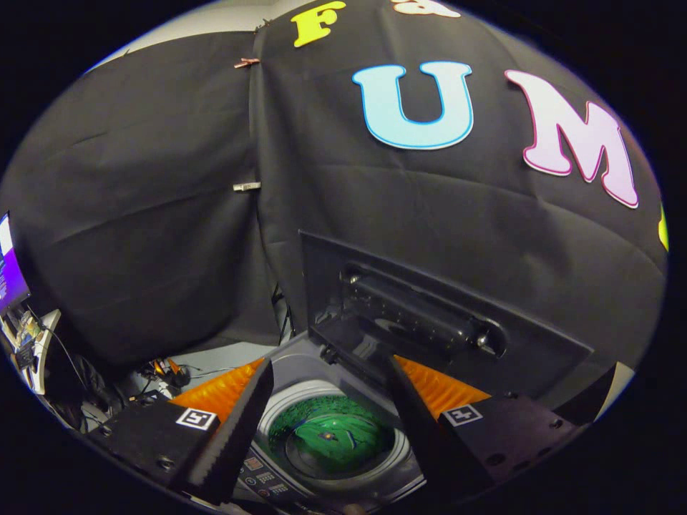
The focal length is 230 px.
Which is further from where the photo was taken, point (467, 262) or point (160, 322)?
point (160, 322)

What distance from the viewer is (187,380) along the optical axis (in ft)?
2.854

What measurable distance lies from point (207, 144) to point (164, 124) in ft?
0.713

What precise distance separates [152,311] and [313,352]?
0.877m

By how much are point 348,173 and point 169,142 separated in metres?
0.659

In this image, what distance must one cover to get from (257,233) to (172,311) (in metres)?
0.576

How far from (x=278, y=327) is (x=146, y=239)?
2.623 ft

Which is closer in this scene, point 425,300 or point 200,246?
point 425,300

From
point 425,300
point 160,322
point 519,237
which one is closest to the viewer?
point 425,300

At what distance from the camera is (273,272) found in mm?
1008

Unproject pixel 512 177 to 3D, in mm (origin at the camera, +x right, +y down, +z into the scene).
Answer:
(357, -196, 369)

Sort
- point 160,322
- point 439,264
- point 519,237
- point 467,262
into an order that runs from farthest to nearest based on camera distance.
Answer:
point 160,322 > point 439,264 > point 467,262 > point 519,237

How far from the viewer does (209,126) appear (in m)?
0.634

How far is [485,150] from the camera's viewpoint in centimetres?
38.3

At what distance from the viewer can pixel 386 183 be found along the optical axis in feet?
1.878

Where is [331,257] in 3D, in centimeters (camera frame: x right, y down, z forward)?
(-1.3, 0.0, 26.9)

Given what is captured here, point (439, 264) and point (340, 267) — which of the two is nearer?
point (340, 267)

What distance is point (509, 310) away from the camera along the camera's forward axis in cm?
15.0

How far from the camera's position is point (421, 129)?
45.1cm

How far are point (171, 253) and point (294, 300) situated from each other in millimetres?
581

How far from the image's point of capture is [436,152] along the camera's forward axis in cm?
45.9

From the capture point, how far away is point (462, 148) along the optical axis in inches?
16.31

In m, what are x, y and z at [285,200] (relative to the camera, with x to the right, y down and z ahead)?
(-0.213, -0.246, 0.836)
